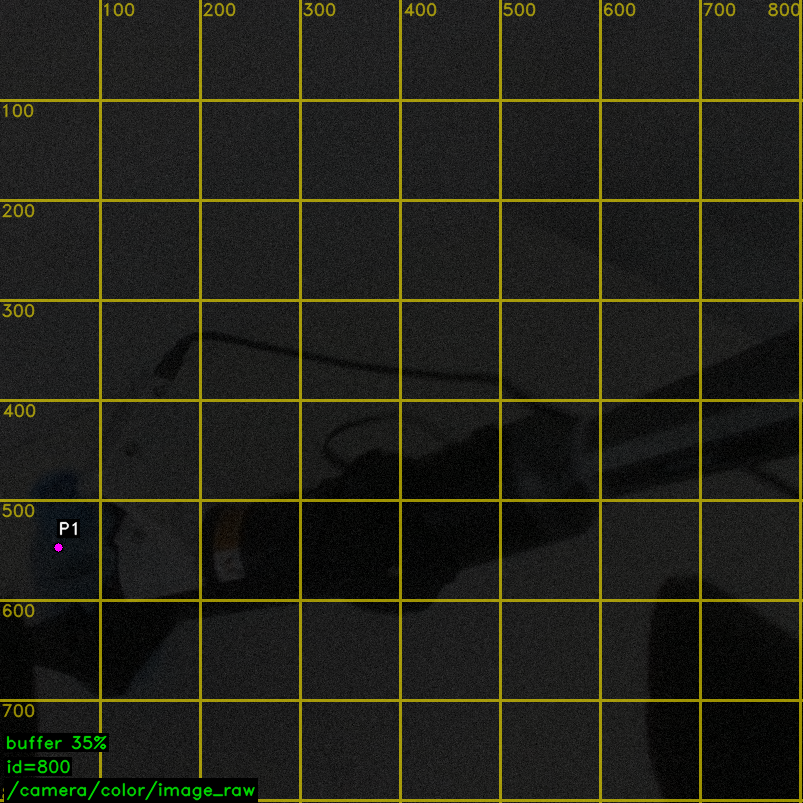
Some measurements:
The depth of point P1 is 51cm.
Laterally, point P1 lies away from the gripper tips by 13cm to the left.
